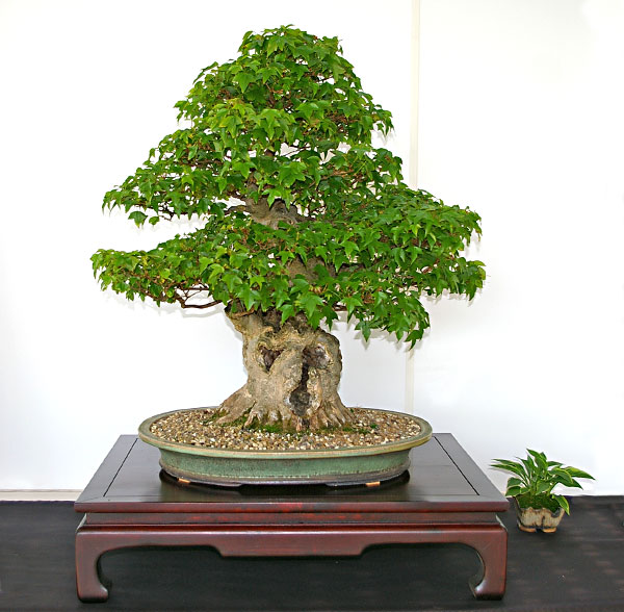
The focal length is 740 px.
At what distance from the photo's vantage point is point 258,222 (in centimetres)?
239

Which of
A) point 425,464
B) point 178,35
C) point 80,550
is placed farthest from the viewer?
point 178,35

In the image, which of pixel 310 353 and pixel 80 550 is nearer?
pixel 80 550

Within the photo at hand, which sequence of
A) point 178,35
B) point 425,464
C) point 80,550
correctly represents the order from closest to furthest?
point 80,550, point 425,464, point 178,35

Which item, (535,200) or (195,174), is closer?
(195,174)

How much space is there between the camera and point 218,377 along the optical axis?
10.8 feet

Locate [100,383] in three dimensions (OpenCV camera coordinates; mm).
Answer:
(-929, 340, 3256)

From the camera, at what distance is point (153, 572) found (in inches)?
91.3

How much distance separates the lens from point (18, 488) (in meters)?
3.26

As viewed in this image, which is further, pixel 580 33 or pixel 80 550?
pixel 580 33

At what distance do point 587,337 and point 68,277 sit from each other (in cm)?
228

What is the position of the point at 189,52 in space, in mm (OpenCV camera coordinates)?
(-524, -1086, 3180)

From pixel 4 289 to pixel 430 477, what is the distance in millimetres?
2017

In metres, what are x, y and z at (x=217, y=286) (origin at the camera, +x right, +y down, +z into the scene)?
(-0.26, -0.05, 2.02)

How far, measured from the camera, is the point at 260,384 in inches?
94.0

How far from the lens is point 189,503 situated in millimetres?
2010

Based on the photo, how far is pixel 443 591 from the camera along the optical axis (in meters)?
2.15

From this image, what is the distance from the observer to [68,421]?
326 cm

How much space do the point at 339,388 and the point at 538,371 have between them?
88 centimetres

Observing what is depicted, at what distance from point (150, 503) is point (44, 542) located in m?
0.86

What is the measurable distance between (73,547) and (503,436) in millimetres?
1859

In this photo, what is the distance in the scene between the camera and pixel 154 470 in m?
2.31

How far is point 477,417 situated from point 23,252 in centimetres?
212
